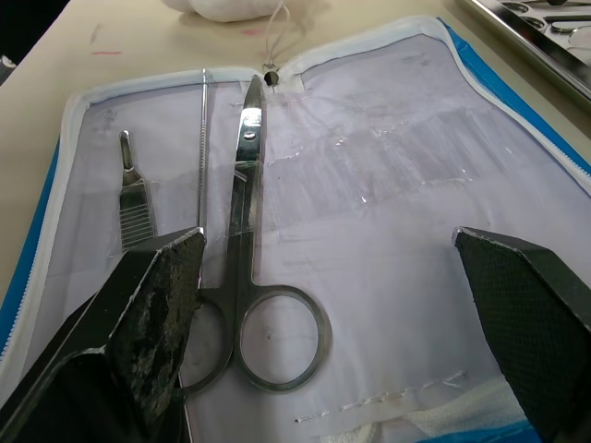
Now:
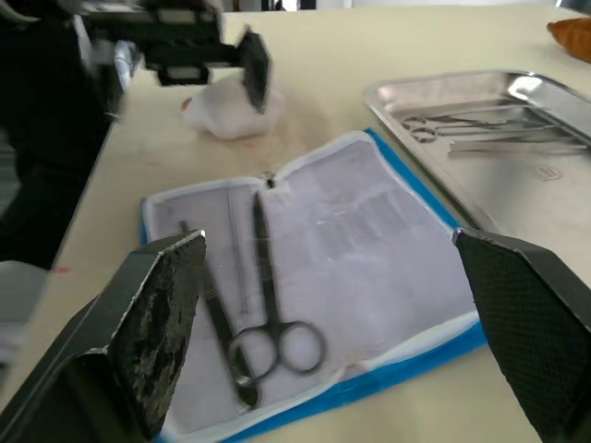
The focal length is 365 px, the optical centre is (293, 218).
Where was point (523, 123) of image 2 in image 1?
out of view
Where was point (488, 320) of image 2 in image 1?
on the gripper
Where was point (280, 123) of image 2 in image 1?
[298, 1]
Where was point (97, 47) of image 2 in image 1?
out of view
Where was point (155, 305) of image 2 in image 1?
on the gripper
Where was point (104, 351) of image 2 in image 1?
on the gripper
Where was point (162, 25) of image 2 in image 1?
out of view
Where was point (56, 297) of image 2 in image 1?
out of view
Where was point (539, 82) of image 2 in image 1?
out of view
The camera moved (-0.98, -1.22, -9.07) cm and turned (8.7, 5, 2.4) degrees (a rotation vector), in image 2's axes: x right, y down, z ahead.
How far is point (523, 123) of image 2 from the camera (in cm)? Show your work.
Match in image 1: out of view, so can't triangulate
Depth ≈ 34.1 cm
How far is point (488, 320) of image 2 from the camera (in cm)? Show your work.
Match in image 1: it moves with the camera, so can't triangulate
Depth ≈ 8.4 cm
